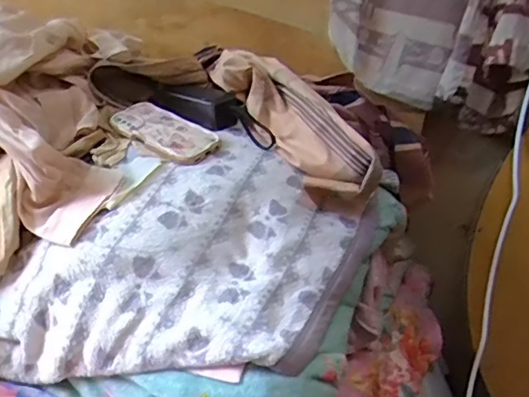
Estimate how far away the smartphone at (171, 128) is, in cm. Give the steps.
Edges: (116, 112), (207, 154)
Physical span parallel to the image plane ≈ 14.8 cm
Span in the image = √((207 - 116)² + (154 - 112)²) = 100 px
Focal length ≈ 540 px
Distance = focal length · physical span / span in the image = 540 · 14.8 / 100 = 79.9 cm
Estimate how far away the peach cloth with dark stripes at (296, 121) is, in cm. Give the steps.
Edges: (225, 50), (368, 191)
Physical span parallel to the image plane ≈ 29.5 cm
Span in the image = √((368 - 225)² + (191 - 50)²) = 201 px
Distance = focal length · physical span / span in the image = 540 · 29.5 / 201 = 79.3 cm
